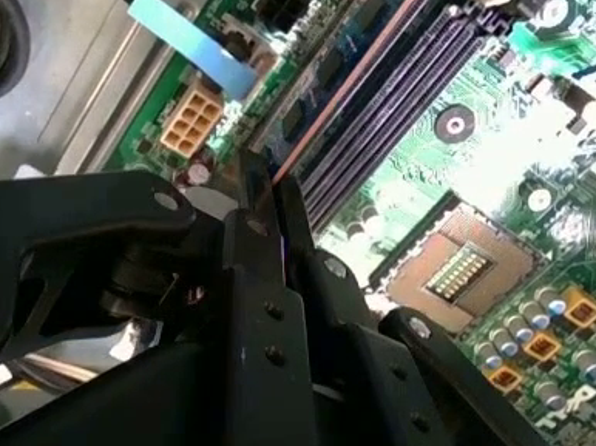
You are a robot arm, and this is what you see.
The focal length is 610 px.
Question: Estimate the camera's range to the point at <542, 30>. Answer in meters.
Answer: 0.176 m

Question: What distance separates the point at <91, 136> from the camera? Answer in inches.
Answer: 7.3 in

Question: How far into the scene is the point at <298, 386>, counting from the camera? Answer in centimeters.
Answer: 7.9 cm

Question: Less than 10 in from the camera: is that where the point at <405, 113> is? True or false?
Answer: True

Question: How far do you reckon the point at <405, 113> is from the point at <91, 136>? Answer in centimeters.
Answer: 9.6 cm

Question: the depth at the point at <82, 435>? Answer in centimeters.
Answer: 6.4 cm

